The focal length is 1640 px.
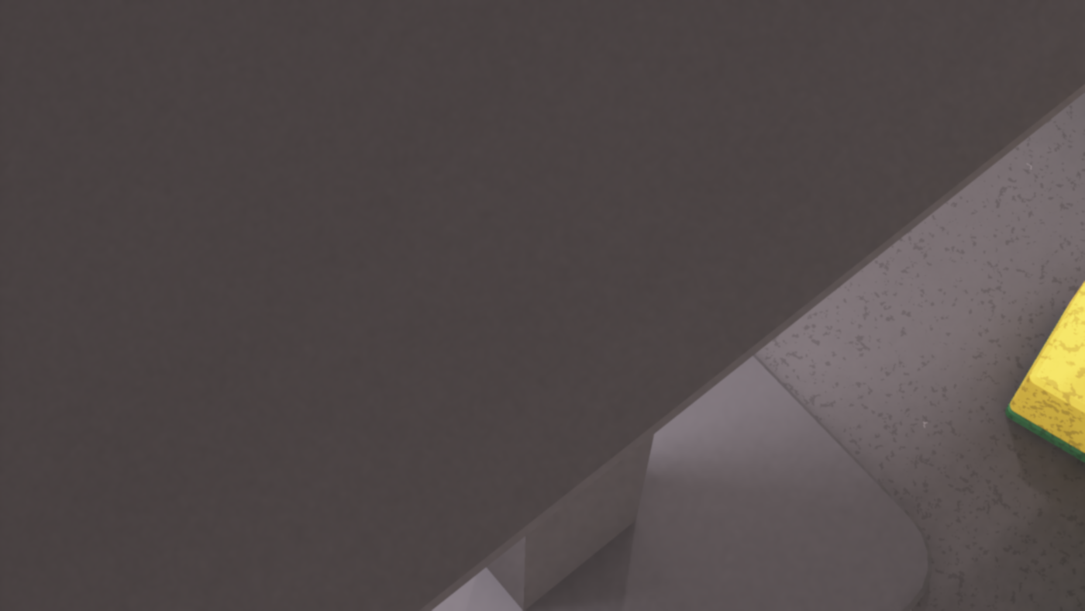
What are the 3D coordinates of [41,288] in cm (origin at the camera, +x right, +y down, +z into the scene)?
(-6.6, -0.2, 21.5)

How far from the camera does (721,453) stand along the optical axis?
2.066 feet

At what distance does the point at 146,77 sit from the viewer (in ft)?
0.648

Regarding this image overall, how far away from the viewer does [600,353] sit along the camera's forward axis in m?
0.400

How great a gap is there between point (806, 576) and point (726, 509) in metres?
0.038

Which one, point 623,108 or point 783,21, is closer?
point 623,108

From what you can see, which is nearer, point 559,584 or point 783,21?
point 783,21

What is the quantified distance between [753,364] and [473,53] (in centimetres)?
41.5

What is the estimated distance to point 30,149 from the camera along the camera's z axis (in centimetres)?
19.2

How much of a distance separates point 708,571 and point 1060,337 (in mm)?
161

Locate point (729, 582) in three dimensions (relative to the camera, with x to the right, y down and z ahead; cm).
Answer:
(6.9, 10.3, 60.7)

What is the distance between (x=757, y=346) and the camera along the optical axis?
506mm

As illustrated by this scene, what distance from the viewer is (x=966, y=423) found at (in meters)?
0.648

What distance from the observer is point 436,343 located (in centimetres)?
32.3

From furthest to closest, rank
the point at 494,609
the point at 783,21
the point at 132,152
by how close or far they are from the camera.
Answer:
the point at 494,609 > the point at 783,21 > the point at 132,152

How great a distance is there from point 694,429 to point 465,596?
4.33 inches

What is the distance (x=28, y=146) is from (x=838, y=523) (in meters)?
0.470

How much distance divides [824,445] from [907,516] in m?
0.041

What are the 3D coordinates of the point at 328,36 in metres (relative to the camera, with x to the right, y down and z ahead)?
(-0.028, -0.036, 0.217)

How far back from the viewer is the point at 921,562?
0.612 m

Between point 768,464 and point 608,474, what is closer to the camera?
point 608,474

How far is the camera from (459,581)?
470mm

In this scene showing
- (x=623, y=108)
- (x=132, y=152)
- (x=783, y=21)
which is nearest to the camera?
(x=132, y=152)
